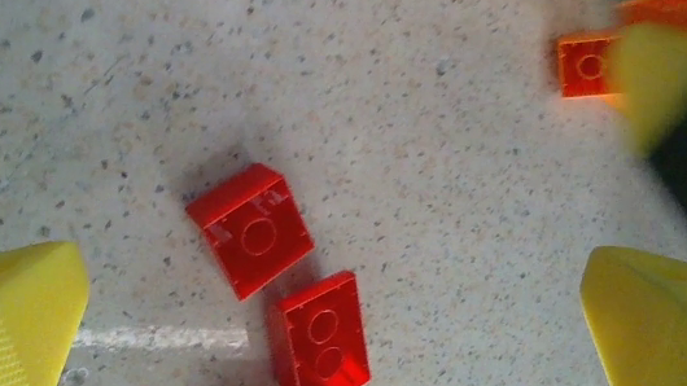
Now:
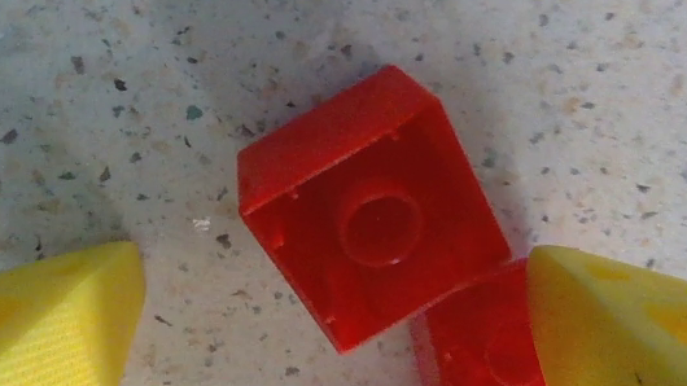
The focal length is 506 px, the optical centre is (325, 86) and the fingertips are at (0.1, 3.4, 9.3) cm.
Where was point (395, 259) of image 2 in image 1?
[265, 251]
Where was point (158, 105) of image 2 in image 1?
[142, 185]
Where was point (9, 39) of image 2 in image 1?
[71, 151]
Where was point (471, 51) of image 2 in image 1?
[293, 155]
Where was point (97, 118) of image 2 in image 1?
[109, 193]
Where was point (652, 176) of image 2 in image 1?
[381, 217]
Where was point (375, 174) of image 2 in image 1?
[255, 210]
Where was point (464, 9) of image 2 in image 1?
[290, 136]
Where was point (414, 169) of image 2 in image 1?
[272, 207]
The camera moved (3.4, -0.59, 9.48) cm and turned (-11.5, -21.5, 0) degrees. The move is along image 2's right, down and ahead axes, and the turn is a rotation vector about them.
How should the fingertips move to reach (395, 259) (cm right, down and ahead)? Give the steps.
In image 1: (265, 251)
Lens distortion: small
Corrected for the turn = (265, 251) rotated by (11.5, 21.5, 0) degrees = (457, 146)
Parallax in y = 146 - 259 = -113 px
Pixels from centre = 146 - 86 = 60 px
Depth = (focal length * move down - pixels from centre * move ahead) / parallax = (506 * (-0.59) - 60 * 9.48) / (-113) = (-298.54 - 568.8) / (-113) = -867.34 / (-113) = 7.7 cm
Right of the camera = (x - centre x) * depth / focal length = (395 - 325) * 7.7 / 506 = 1.1 cm
Down from the camera = (y - centre y) * depth / focal length = (259 - 86) * 7.7 / 506 = 2.6 cm
From the fingertips = (right, down, depth) - fingertips = (1.1, 2.6, 7.7) - (0.1, 3.4, 9.3) = (1.0, -0.8, -1.6) cm
Between the fingers? maybe
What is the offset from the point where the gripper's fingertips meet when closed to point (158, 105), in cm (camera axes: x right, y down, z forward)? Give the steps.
In image 1: (142, 185)
Lens distortion: small
Corrected for the turn = (142, 185) rotated by (11.5, 21.5, 0) degrees = (341, 78)
Parallax in x = 341 - 158 = 183 px
Pixels from centre = 341 - 325 = 16 px
Depth = (focal length * move right - pixels from centre * move ahead) / parallax = (506 * 3.4 - 16 * 9.48) / 183 = (1720.4 - 151.68) / 183 = 1568.72 / 183 = 8.6 cm
Right of the camera = (x - centre x) * depth / focal length = (158 - 325) * 8.6 / 506 = -2.8 cm
Down from the camera = (y - centre y) * depth / focal length = (105 - 86) * 8.6 / 506 = 0.3 cm
From the fingertips = (right, down, depth) - fingertips = (-2.8, 0.3, 8.6) - (0.1, 3.4, 9.3) = (-2.9, -3.1, -0.7) cm
Between the fingers? no
